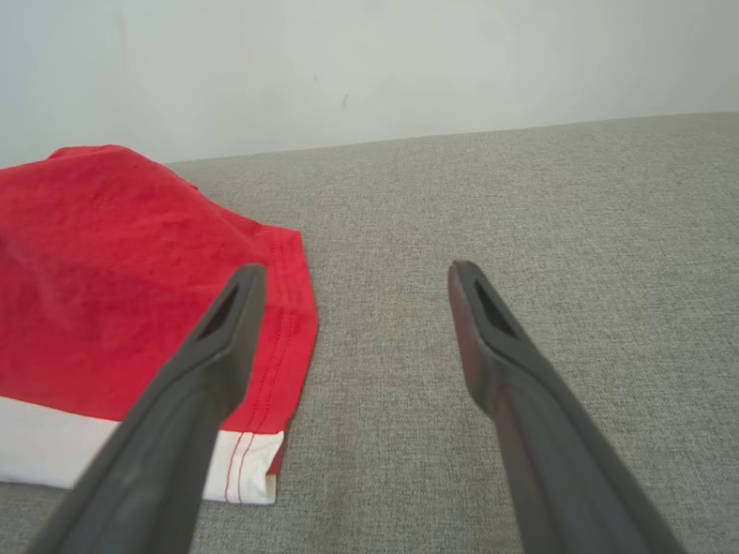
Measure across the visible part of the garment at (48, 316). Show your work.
Real size ≈ 15.2 cm
Endpoints: (33, 482), (64, 149)
Apparent size = √((64 − 33)² + (482 − 149)²) = 334 px
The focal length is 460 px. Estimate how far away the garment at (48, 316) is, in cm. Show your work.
Depth = focal length × real size ÷ apparent size = 460 × 15.2 ÷ 334 = 20.9 cm
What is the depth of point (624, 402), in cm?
18.2
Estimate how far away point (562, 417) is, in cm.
7.0
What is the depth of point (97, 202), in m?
0.219
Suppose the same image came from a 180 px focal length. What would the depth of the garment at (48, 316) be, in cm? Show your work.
Depth = focal length × real size ÷ apparent size = 180 × 15.2 ÷ 334 = 8.2 cm
